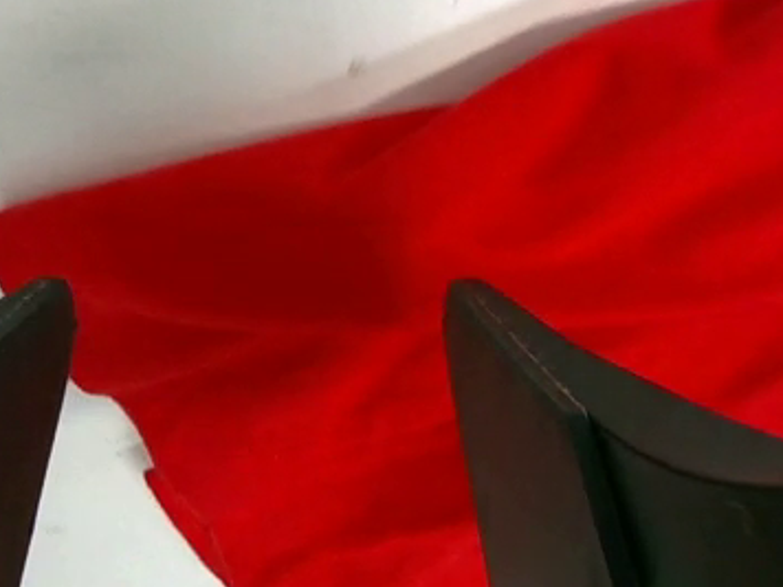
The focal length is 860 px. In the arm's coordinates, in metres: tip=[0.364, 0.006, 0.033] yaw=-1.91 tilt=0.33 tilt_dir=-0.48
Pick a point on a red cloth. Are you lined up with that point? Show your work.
Red cloth: at (731, 185)
Where the gripper would land: (254, 212)
Offset right in the image ≈ 0.095 m
Offset up in the image ≈ 0.004 m
Image right, in the arm's axes = (cos(yaw), sin(yaw)) = (cos(-1.91), sin(-1.91)) = (-0.333, -0.943)
Image up, in the arm's axes = (-sin(yaw), cos(yaw)) = (0.943, -0.333)
Move = offset right * image right + offset up * image up = 0.095 * (-0.333, -0.943) + 0.004 * (0.943, -0.333) = (-0.028, -0.091) m
New position = tip + move = (0.364, 0.006) + (-0.028, -0.091) = (0.336, -0.085) m
Length of the move = sqrt((-0.028)^2 + (-0.091)^2) = 0.095 m
Lined up (within 0.02 m)? 0.095 >= 0.02, so no
